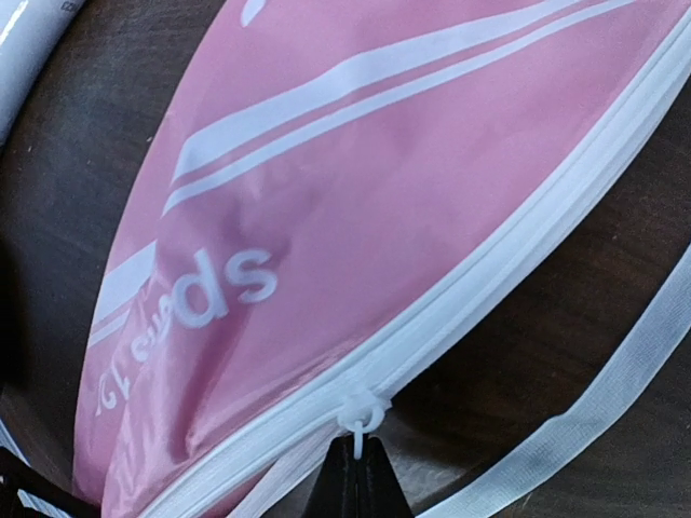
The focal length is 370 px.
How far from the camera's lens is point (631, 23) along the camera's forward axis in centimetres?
7.8

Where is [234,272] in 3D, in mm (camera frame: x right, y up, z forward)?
(-34, -5, 103)

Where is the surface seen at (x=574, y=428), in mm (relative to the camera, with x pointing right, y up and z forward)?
(71, -54, 92)

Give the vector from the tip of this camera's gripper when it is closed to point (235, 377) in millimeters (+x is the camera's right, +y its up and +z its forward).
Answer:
(-37, 18, 12)

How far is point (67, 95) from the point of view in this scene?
17.6 cm

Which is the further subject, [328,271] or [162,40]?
[162,40]

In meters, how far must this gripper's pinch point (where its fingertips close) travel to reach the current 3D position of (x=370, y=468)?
0.020

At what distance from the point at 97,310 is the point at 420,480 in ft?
0.511

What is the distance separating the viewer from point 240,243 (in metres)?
0.103

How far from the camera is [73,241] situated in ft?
0.544

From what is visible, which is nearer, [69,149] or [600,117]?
[600,117]

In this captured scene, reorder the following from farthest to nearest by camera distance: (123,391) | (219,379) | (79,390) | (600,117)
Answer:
(79,390), (123,391), (219,379), (600,117)

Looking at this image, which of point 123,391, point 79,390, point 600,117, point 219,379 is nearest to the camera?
point 600,117

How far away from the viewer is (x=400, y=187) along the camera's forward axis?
93mm

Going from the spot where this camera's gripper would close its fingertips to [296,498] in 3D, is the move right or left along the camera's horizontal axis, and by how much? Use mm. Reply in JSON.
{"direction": "left", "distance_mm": 23}

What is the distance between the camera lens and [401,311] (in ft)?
0.296

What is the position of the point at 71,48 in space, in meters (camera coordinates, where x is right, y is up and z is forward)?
(-0.203, 0.152, 0.181)

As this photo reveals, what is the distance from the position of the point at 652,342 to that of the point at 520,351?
0.045m

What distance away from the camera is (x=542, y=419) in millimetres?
95

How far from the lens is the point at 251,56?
10.9 cm

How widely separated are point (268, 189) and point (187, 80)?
0.236ft

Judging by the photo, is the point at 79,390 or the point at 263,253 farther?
the point at 79,390

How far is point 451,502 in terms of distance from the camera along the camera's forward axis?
0.339ft

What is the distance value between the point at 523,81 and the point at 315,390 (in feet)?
0.327

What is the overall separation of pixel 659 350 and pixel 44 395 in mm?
343

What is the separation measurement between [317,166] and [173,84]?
0.100 metres

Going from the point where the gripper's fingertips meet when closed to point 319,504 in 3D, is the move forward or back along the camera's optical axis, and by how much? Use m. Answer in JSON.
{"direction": "back", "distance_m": 0.031}
